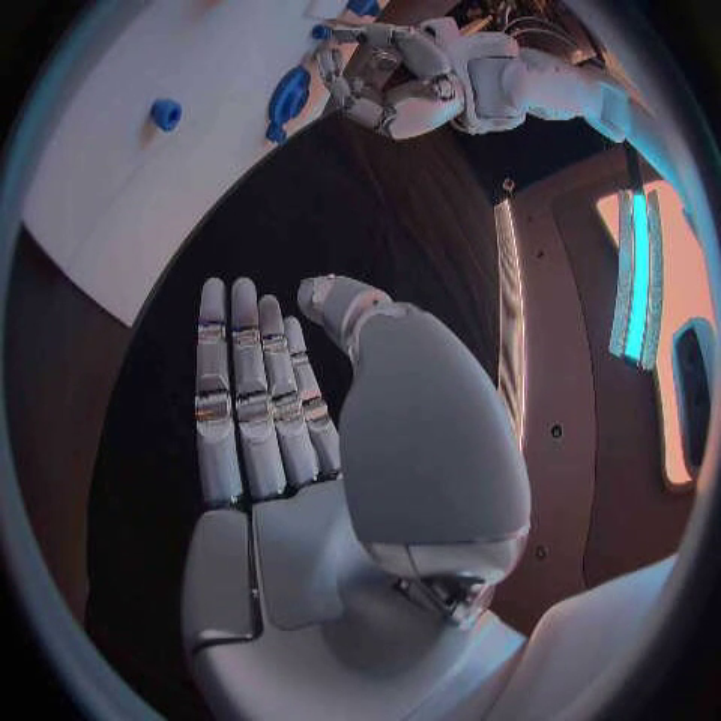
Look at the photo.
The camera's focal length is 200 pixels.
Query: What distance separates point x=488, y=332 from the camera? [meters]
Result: That's 1.476 m.
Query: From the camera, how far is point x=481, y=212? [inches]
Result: It's roughly 62.7 in from the lens.
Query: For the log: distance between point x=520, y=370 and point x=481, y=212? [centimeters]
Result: ~127.1 cm
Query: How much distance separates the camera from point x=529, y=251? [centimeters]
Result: It's about 157.7 cm away.
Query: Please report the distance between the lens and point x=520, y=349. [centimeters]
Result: The depth is 152.4 cm.
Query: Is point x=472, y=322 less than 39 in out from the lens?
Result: nope
